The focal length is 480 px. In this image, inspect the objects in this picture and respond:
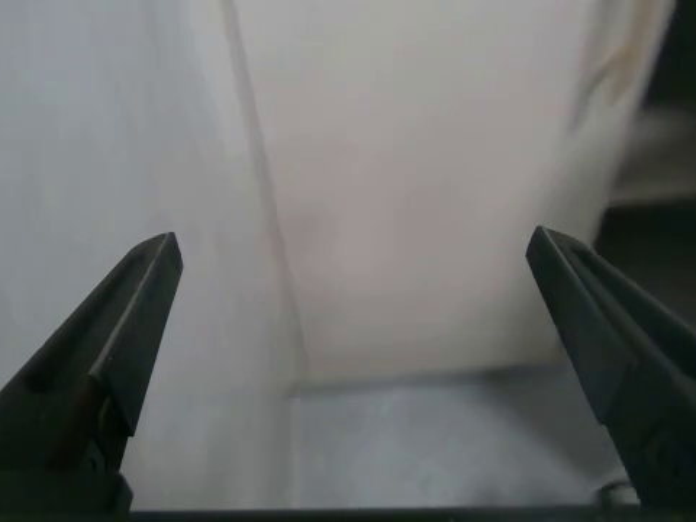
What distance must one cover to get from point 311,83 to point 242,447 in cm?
36.5

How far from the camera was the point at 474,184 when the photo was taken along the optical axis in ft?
1.78

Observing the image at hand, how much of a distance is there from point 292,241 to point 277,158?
114mm

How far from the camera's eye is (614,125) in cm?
50.8

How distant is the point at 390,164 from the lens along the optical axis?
0.52 meters

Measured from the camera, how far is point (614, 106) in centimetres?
49.4

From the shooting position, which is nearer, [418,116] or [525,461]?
[418,116]

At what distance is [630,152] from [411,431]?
527mm

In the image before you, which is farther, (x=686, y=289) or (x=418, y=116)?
(x=686, y=289)

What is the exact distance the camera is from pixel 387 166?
516 millimetres

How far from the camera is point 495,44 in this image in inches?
17.31

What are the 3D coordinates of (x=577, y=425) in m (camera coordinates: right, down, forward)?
(0.387, 0.279, 0.811)

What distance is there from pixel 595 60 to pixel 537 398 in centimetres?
58.9

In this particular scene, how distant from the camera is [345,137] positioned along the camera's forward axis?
1.603 ft

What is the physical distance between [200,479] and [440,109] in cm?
40.0

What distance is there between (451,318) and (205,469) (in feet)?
1.40

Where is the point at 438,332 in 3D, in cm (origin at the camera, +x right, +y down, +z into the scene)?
(13.4, 10.8, 71.2)

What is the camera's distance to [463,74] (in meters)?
0.46

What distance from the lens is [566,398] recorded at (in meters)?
0.85

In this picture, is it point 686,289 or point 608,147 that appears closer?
point 608,147

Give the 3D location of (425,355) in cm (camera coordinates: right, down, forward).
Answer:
(12.0, 15.0, 74.8)
